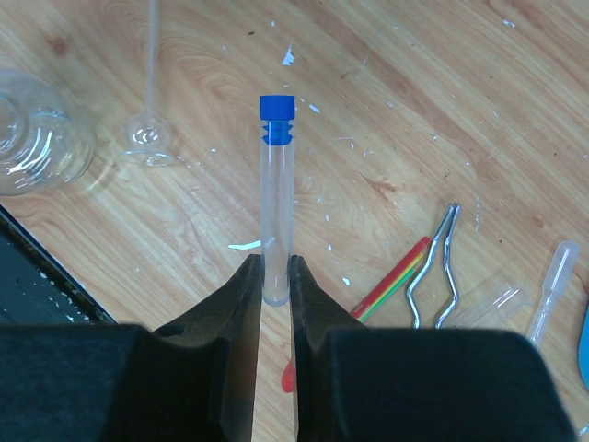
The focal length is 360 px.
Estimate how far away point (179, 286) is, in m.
0.257
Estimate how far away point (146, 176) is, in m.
0.261
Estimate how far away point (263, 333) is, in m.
0.253
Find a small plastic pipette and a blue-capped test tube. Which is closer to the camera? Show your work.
Small plastic pipette: at (567, 252), depth ≈ 24.1 cm
Blue-capped test tube: at (277, 108), depth ≈ 12.4 cm
Compare the depths: 12.4 < 24.1
Closer: blue-capped test tube
